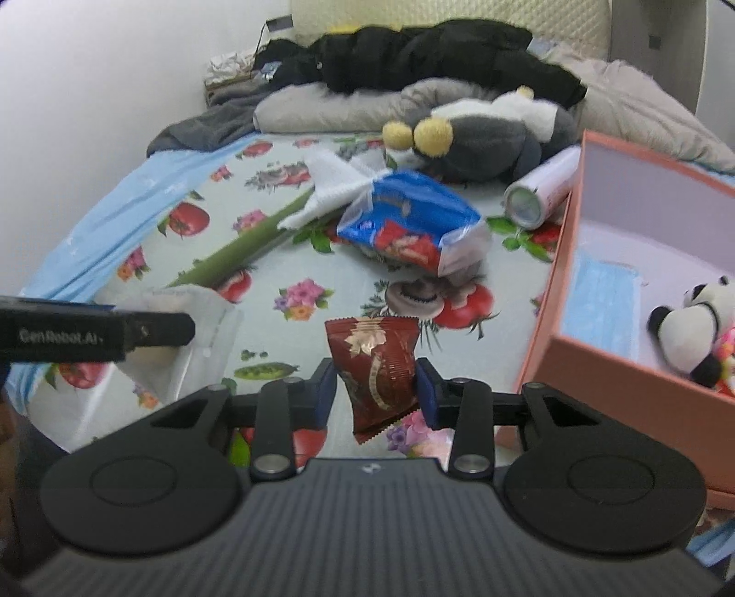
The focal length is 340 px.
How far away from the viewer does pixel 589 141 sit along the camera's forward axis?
316 millimetres

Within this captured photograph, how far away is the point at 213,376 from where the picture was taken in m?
0.19

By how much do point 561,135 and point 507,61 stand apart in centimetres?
20.1

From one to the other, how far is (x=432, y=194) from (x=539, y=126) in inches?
10.26

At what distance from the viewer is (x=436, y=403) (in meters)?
0.10

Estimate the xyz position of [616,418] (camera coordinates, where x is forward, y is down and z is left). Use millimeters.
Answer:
(130, 67, -122)

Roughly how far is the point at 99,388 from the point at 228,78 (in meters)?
1.81

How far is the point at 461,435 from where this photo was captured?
0.07 meters

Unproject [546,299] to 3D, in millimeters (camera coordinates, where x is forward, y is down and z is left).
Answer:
(276, 14, -154)

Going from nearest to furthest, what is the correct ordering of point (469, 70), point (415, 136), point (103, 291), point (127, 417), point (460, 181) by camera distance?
point (127, 417) < point (103, 291) < point (415, 136) < point (460, 181) < point (469, 70)

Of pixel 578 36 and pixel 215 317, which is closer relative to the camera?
pixel 215 317

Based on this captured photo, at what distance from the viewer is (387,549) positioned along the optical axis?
37mm

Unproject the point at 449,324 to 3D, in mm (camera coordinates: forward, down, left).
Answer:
(291, 35, -66)

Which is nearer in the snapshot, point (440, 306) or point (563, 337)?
point (563, 337)

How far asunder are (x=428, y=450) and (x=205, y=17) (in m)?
2.10

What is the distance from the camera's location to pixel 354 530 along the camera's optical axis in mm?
41

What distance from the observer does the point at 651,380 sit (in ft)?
0.35

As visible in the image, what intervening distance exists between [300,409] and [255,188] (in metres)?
0.50

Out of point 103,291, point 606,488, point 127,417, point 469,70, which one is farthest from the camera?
point 469,70

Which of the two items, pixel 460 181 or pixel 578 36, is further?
pixel 578 36

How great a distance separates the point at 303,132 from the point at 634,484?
0.76 m

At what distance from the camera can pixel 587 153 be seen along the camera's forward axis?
326 millimetres

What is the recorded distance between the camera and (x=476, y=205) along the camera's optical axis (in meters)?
0.42
